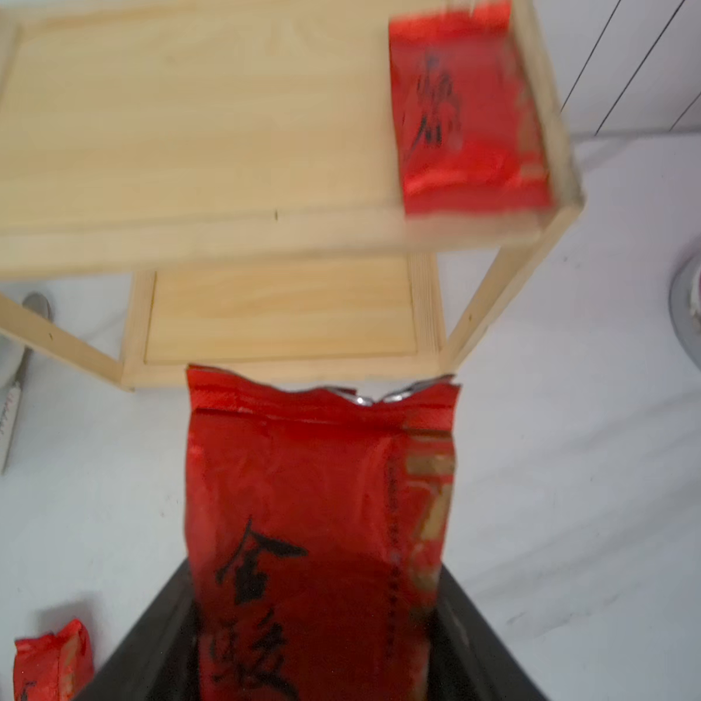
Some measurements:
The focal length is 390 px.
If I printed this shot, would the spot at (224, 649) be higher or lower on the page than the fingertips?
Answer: Lower
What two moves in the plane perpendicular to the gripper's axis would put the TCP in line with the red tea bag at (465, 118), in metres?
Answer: Right by 0.060 m, then up by 0.096 m
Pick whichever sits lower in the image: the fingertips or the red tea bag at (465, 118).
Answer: The fingertips
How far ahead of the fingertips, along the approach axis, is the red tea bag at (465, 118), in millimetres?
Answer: 119 mm
